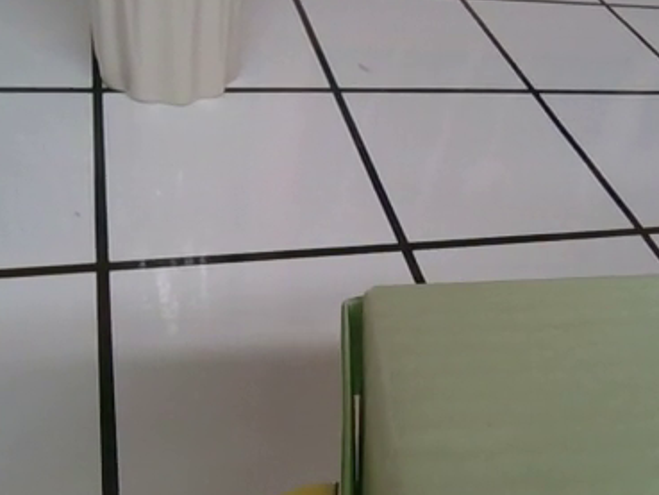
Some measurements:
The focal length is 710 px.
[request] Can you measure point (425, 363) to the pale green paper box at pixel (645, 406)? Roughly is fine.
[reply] 2 centimeters
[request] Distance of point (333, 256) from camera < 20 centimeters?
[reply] no
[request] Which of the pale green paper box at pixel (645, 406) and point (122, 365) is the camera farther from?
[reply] Point (122, 365) is farther.
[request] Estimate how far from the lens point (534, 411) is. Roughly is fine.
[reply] 7 centimeters, roughly.
